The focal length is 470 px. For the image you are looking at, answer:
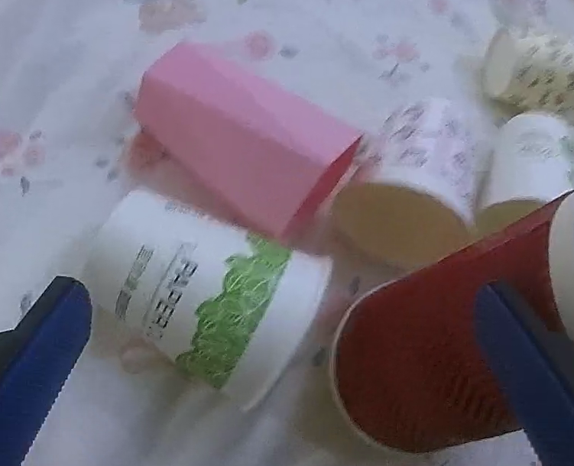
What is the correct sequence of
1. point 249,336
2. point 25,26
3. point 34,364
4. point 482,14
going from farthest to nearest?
point 482,14 > point 25,26 > point 249,336 > point 34,364

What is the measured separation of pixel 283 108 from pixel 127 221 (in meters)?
0.079

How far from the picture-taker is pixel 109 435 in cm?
18.3

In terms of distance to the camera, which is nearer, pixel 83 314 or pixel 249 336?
pixel 83 314

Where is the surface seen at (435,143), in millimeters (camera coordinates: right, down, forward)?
(70, -41, 211)

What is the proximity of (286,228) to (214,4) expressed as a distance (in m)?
0.167

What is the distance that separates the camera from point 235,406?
206 mm

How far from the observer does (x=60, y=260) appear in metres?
0.198

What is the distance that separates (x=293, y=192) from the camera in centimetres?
18.4

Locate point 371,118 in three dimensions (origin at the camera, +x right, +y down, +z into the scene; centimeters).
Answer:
(5.1, -6.7, 27.0)

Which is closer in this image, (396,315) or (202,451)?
(396,315)

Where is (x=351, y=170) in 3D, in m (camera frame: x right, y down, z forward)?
(0.033, -0.031, 0.235)

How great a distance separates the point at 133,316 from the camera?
0.539 ft

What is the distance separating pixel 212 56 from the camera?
0.670 feet

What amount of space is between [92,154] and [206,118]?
7.2 cm

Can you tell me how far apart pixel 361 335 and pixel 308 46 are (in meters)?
0.182

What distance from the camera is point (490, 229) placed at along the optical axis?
0.238 meters

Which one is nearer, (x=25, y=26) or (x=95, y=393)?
(x=95, y=393)

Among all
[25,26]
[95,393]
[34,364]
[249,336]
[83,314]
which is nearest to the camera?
[34,364]

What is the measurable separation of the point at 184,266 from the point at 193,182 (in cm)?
7.5

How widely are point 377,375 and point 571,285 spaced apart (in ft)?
0.299

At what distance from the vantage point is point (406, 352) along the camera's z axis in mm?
156

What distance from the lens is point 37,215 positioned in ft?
0.665
